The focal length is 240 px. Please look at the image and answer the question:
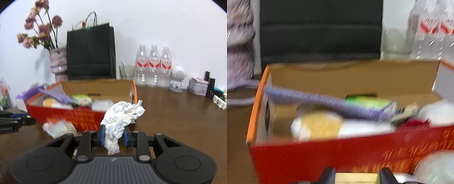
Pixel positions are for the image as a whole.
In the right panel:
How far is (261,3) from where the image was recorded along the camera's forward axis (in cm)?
44.6

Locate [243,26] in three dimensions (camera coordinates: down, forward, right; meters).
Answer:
(-0.143, 0.472, -0.207)

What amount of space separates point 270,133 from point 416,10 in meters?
0.474

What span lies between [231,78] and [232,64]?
30mm

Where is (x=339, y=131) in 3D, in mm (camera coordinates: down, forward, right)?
(41, 244, -1)

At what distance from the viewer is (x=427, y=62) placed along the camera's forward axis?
0.446 metres

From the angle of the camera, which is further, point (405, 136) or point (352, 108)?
point (352, 108)

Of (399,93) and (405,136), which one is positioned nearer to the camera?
(405,136)

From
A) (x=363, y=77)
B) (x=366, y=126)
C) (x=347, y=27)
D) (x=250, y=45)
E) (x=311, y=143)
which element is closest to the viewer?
(x=311, y=143)

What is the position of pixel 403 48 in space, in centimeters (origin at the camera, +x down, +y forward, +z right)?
(-11.4, 59.7, 16.1)

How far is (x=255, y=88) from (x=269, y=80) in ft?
0.468

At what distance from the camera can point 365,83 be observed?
0.437 metres

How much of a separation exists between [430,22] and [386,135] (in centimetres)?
45.5

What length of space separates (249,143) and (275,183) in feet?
0.160

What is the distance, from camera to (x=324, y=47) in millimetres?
499

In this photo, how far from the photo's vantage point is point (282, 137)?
31.9 cm

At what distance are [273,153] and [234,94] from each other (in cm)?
32.4

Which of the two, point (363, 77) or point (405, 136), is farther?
point (363, 77)

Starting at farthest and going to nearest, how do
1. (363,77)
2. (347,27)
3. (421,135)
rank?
(347,27), (363,77), (421,135)

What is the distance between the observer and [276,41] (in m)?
0.479

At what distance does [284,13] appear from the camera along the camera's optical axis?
46.3 centimetres

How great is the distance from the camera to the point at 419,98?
1.473ft

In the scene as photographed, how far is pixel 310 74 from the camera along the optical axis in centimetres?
41.0
